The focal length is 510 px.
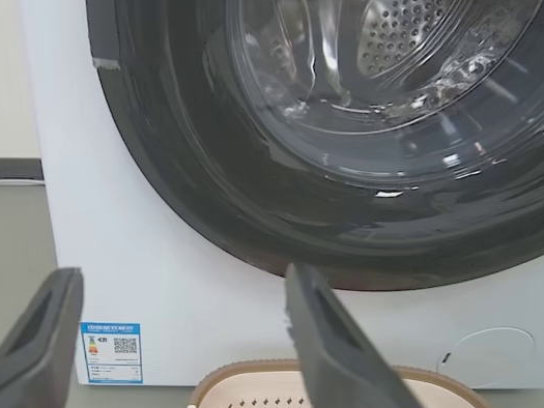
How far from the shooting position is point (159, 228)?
475 mm

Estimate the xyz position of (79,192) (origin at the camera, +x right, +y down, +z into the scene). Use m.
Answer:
(-0.177, -0.012, 0.449)

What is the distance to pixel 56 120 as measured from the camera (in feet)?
1.362

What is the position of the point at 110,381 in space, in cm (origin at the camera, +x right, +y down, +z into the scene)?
(-19.6, 21.5, 58.1)

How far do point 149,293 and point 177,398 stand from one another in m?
0.181

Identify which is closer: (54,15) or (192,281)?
(54,15)

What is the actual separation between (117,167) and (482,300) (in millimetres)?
408

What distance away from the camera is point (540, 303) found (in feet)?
1.933

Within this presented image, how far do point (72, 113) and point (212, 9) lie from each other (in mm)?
142

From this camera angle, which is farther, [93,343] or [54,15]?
[93,343]

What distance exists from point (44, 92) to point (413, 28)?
311 millimetres

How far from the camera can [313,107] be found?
463mm

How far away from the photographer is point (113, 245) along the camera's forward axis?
48.1 cm

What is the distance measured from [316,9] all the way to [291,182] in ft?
0.463

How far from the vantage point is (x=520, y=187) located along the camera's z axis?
18.87 inches

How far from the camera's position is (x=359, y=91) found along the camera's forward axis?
469mm

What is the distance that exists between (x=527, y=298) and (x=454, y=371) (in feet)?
0.401

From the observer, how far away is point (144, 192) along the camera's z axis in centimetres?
45.4

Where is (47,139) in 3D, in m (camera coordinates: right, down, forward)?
(-0.195, -0.057, 0.422)

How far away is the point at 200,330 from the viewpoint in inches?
21.52
